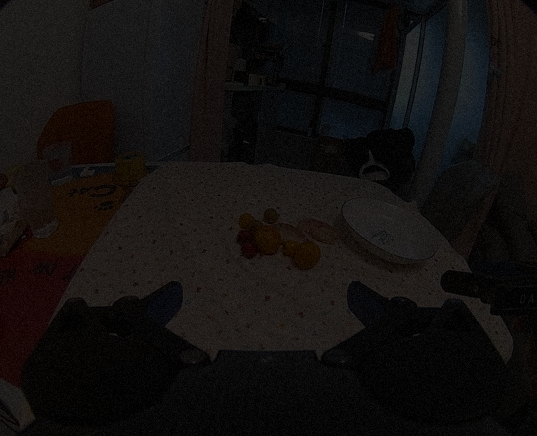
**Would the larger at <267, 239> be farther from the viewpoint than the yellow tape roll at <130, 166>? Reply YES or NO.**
NO

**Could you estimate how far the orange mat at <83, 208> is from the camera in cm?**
41.5 cm

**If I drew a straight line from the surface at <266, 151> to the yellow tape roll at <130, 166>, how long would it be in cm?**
237.9 cm

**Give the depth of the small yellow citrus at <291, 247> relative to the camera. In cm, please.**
37.6 cm

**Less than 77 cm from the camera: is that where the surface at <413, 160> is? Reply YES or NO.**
NO

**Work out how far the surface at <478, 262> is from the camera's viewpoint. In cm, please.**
105.3 cm

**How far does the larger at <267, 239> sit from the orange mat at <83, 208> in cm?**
38.4 cm

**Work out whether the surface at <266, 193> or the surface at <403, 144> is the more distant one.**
the surface at <403, 144>

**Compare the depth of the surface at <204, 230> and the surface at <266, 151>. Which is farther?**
the surface at <266, 151>

